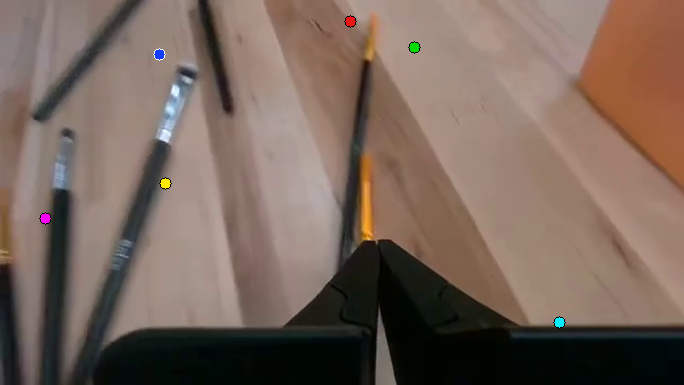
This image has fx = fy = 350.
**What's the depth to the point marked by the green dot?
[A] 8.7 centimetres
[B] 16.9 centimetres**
[B] 16.9 centimetres

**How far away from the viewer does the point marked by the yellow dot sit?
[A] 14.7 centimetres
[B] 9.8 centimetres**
[A] 14.7 centimetres

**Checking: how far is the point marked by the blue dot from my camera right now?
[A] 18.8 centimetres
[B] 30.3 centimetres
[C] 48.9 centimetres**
[A] 18.8 centimetres

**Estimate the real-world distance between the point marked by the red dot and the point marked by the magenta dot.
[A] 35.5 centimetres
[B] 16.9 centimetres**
[B] 16.9 centimetres

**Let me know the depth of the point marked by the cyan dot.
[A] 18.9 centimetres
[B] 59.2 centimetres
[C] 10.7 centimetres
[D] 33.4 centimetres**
[C] 10.7 centimetres

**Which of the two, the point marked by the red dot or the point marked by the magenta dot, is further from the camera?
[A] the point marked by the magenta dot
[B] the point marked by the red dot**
[B] the point marked by the red dot

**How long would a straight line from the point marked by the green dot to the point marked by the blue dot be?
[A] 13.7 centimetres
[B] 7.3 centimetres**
[A] 13.7 centimetres

